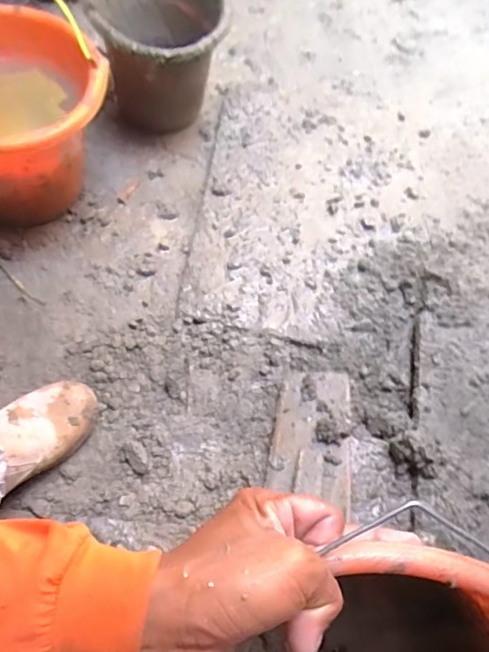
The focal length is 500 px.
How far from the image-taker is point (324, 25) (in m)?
1.206

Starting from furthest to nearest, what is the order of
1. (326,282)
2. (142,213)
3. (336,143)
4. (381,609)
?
(336,143) > (142,213) > (326,282) > (381,609)

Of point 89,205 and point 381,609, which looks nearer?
point 381,609

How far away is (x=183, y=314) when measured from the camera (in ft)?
2.526

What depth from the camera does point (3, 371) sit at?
0.660 meters

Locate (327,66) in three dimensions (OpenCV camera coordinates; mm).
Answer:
(149, -486, 1140)

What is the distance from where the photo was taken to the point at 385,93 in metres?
1.104

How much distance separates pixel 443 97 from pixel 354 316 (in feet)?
1.864

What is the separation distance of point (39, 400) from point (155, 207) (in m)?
0.425

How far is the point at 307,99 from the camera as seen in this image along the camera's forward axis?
106.4 cm

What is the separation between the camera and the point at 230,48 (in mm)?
1126

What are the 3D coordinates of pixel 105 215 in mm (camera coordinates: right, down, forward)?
(-238, -176, 877)

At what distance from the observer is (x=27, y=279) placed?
0.775 metres

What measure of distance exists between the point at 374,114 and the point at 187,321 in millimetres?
565

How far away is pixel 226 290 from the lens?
2.594 ft

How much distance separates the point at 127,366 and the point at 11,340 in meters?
0.171

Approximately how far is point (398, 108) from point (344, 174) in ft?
0.756

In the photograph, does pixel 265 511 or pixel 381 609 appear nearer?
pixel 265 511

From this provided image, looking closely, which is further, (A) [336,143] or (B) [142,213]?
(A) [336,143]

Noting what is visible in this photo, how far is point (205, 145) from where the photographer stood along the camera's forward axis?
1.003 meters

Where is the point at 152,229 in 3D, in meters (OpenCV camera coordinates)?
(-0.157, -0.151, 0.870)

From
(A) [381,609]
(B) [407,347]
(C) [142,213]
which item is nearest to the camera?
(A) [381,609]

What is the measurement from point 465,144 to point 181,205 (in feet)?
1.708
